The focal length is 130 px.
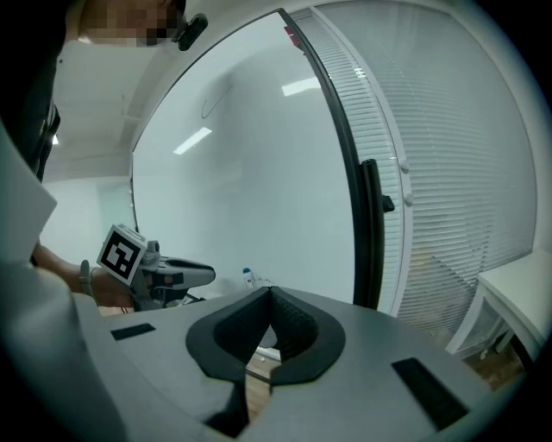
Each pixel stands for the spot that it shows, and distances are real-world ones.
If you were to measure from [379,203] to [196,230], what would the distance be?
1.252 ft

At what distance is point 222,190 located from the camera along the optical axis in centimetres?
25.1

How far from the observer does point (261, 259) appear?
23.8 cm

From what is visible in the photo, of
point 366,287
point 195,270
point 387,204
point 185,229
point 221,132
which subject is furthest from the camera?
point 185,229

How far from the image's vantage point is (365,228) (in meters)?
0.155

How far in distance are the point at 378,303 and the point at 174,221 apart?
54.5 cm

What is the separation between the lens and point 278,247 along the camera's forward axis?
0.221 metres

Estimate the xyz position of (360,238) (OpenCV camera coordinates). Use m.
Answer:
(0.118, 0.024, 0.161)

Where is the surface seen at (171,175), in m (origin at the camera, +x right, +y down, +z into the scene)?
(-0.330, -0.146, 0.335)

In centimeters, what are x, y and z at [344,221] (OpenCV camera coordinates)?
(9.8, 0.0, 17.2)

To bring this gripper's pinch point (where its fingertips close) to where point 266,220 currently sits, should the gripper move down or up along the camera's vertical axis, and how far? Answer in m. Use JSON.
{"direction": "up", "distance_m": 0.055}

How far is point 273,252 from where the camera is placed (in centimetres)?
22.5

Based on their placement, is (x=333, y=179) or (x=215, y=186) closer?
(x=333, y=179)

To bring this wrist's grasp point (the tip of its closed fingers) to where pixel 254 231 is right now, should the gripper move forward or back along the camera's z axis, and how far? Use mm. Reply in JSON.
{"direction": "forward", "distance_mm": 128}

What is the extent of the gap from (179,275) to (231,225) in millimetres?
131

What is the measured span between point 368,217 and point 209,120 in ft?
1.226

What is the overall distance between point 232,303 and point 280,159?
0.196m

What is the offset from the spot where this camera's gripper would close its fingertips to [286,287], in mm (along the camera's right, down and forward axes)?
(28, 68, 120)

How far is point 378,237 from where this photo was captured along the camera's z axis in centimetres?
14.4

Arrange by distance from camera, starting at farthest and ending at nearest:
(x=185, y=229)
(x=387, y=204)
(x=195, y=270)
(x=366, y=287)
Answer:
1. (x=185, y=229)
2. (x=195, y=270)
3. (x=366, y=287)
4. (x=387, y=204)

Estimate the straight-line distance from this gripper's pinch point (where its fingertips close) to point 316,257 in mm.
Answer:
115

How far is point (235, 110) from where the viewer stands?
0.211 m

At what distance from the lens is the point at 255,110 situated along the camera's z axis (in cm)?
19.4

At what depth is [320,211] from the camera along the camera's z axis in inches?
7.22

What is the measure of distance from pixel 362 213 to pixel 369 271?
8.4 cm

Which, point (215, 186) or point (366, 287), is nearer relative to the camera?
point (366, 287)

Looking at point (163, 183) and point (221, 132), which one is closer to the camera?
point (221, 132)
